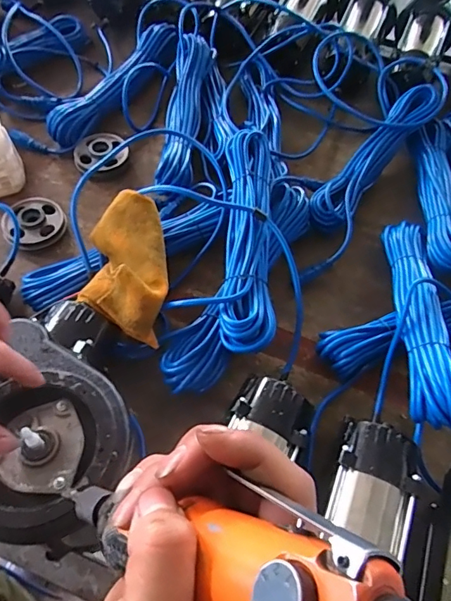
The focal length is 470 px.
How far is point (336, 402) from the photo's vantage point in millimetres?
609

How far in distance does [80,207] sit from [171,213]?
0.150 metres

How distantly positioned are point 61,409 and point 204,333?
27.8cm

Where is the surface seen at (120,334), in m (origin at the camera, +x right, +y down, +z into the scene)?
(-0.138, 0.044, 0.619)

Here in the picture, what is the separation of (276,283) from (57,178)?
0.423 meters

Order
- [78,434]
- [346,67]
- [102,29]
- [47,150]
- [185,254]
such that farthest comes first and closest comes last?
[102,29] → [346,67] → [47,150] → [185,254] → [78,434]

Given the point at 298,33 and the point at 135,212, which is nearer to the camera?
the point at 135,212

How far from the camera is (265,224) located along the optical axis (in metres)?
0.646

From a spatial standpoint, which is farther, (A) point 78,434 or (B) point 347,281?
(B) point 347,281

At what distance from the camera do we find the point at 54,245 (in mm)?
731

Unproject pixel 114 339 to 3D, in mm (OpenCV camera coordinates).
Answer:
(-145, 51, 620)

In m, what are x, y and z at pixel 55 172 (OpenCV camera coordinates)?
(-0.292, -0.220, 0.813)

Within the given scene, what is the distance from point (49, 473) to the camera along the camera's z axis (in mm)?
331

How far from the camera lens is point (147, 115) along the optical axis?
90.0cm

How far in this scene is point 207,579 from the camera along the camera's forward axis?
157 millimetres

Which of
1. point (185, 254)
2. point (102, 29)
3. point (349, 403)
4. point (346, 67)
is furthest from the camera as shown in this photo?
point (102, 29)

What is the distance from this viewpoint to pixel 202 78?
0.906 meters

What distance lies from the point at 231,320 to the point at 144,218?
192mm

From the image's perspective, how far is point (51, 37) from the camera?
0.950 metres

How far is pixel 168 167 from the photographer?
747 millimetres

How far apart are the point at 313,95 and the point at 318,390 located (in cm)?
58.9

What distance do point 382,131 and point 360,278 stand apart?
0.926ft

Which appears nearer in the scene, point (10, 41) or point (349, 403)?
point (349, 403)
